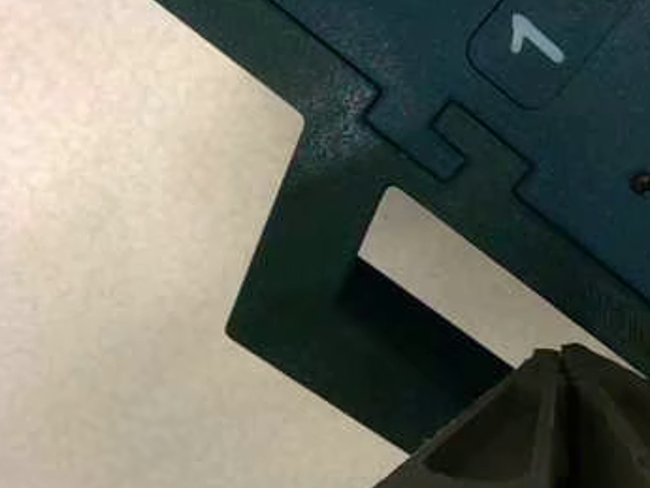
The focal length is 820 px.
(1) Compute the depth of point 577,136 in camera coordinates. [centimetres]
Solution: Approx. 11.5 centimetres
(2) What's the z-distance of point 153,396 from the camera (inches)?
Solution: Approx. 9.2 inches
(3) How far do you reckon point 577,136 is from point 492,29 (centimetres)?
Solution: Approx. 2.0 centimetres
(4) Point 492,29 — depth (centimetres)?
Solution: Approx. 11.1 centimetres
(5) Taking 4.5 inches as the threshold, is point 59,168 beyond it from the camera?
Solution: Yes
